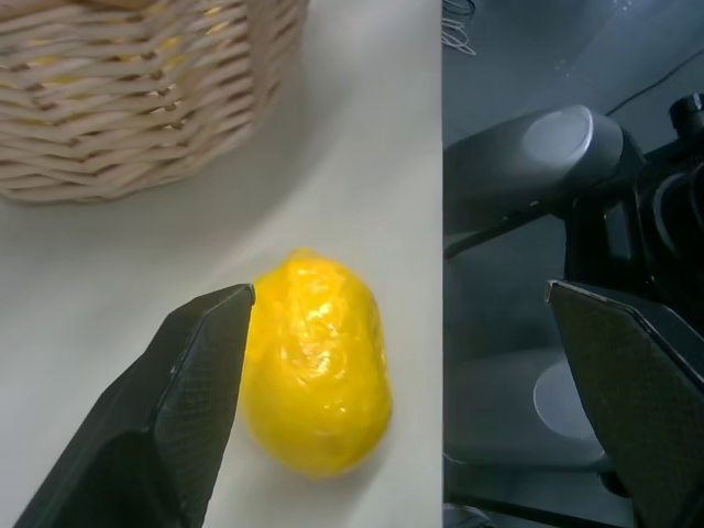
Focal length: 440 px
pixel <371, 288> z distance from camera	18.7 centimetres
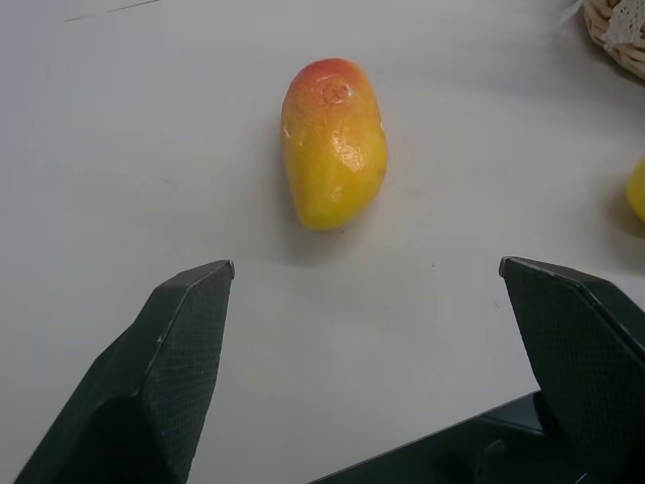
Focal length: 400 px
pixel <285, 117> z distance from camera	21.0 centimetres
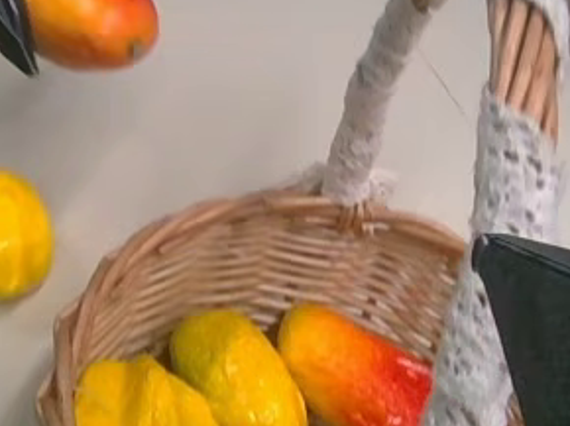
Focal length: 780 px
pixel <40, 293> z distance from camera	38.1 centimetres
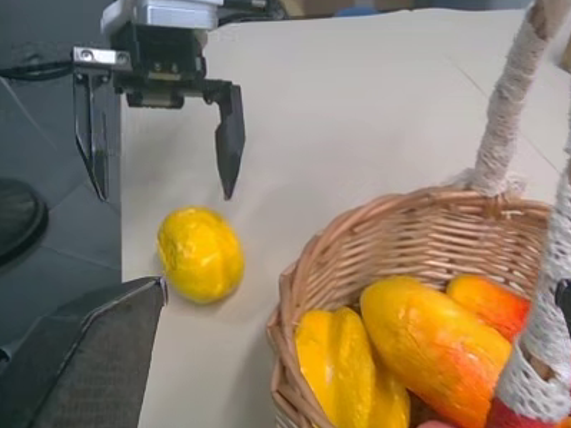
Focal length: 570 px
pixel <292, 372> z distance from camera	23.1 centimetres
